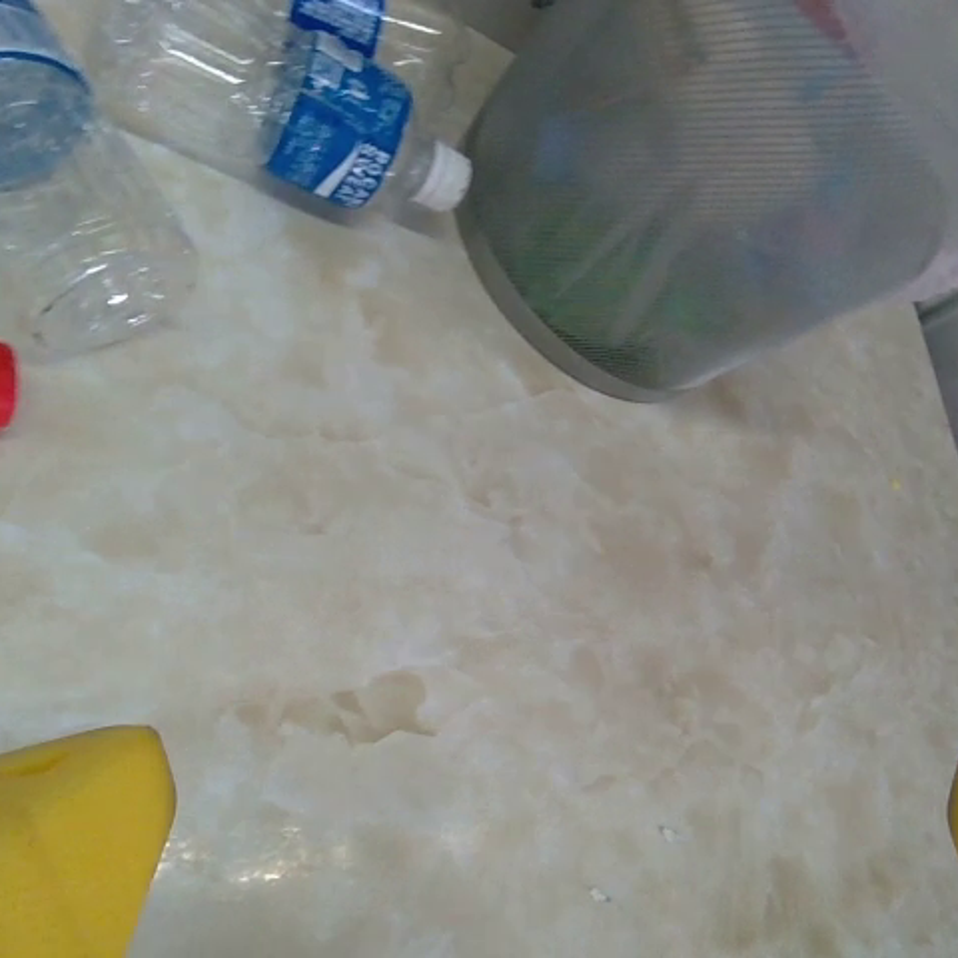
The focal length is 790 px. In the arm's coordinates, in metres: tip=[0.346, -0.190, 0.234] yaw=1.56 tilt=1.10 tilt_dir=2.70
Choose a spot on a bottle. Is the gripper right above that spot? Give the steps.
Bottle: pixel (286, 108)
Spot straight below the gripper: (124, 845)
Gap right in the picture ≈ -0.018 m, ignoring height (the point only appears right of the landing spot because of the viewpoint)
Gap up in the picture ≈ 0.279 m
Picture right, in the arm's axes = (cos(yaw), sin(yaw)) = (cos(1.56), sin(1.56)) = (0.011, 1.000)
Picture up, in the arm's axes = (-sin(yaw), cos(yaw)) = (-1.000, 0.011)
Move = gap right × picture right + gap up × picture up = -0.018 × (0.011, 1.000) + 0.279 × (-1.000, 0.011) = (-0.279, -0.015) m
Goal = tip + move = (0.346, -0.190) + (-0.279, -0.015) = (0.067, -0.205) m
Length of the move = √((-0.279)² + (-0.015)²) = 0.279 m
Lined up (within 0.02 m)? 0.279 ≥ 0.02, so no
